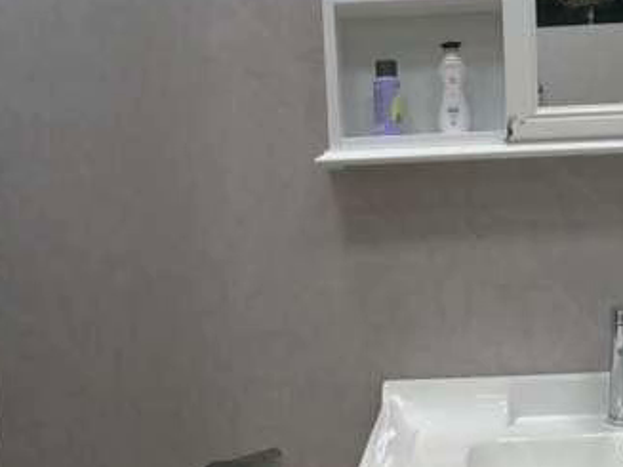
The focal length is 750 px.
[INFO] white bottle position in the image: (454, 90)
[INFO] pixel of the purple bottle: (387, 100)
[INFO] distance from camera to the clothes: No clothes in view
